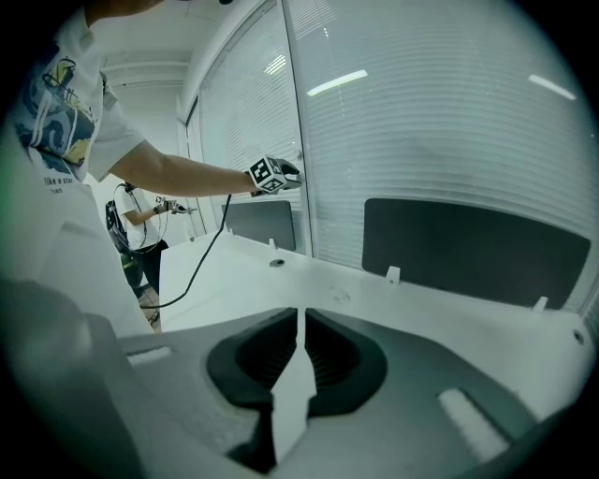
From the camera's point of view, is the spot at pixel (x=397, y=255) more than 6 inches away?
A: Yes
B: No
A
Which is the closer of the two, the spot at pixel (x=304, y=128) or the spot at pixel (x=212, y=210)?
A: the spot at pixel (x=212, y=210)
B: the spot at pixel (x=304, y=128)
B
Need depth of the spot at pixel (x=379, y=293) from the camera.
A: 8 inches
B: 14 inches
B
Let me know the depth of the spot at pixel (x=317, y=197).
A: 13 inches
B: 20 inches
B
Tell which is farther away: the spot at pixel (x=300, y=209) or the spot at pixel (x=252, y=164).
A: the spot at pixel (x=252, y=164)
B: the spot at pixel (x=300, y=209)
B
